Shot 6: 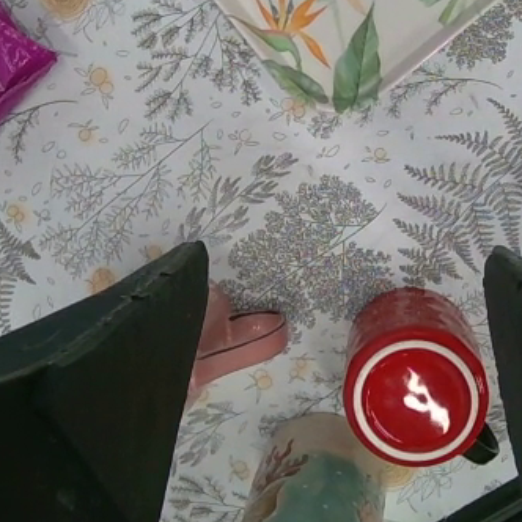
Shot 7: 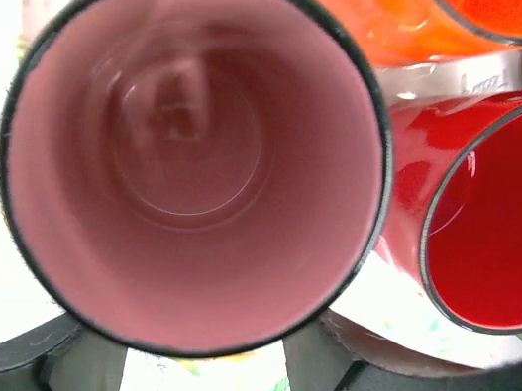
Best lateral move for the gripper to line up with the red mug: right.
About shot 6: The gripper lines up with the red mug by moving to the right.
